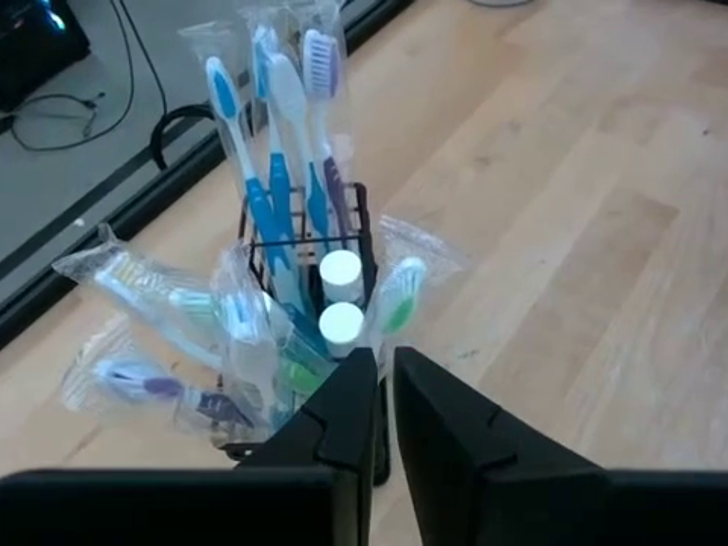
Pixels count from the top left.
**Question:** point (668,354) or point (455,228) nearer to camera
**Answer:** point (668,354)

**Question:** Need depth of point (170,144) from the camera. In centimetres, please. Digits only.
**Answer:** 165.1

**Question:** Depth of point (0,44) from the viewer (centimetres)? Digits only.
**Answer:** 186.8

